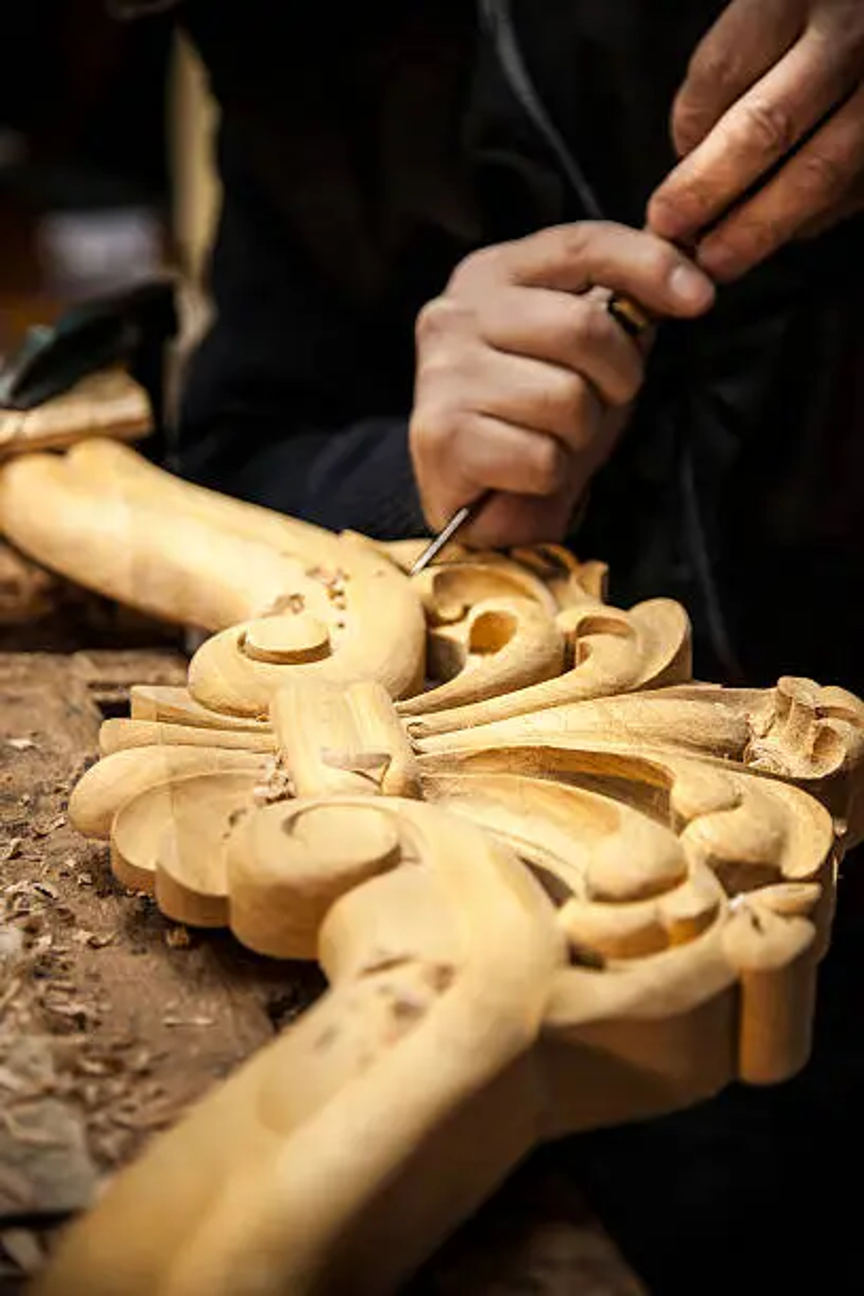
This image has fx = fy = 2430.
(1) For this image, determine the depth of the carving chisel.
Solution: about 34.9 in
